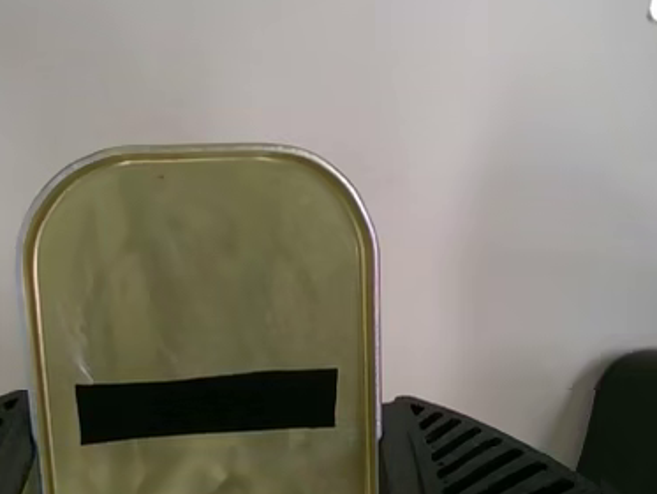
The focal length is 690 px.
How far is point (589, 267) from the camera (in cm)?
25.5
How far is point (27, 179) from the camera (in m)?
0.249
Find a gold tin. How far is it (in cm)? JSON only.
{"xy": [210, 327], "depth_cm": 11.4}
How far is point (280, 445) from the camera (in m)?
0.117
